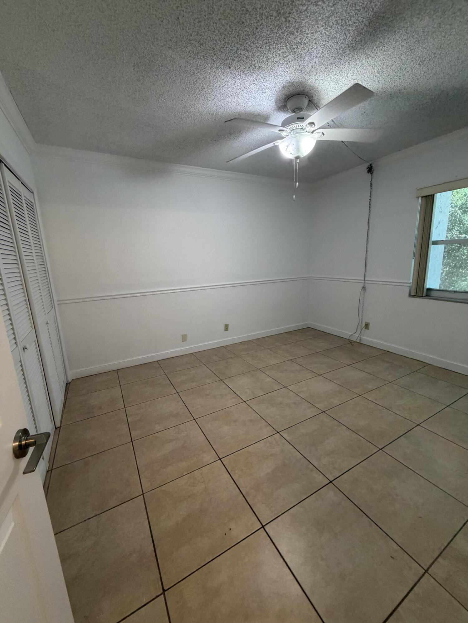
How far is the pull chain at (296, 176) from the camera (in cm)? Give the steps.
Opposite edges: (296, 157), (295, 200)
Physical span ≈ 34.4 cm
Span in pixels = √((296 − 295)² + (200 − 157)²) = 43 px
Focal length ≈ 250 px
Distance from the camera = focal length × physical span / span in pixels = 250 × 34.4 / 43 = 200.0 cm
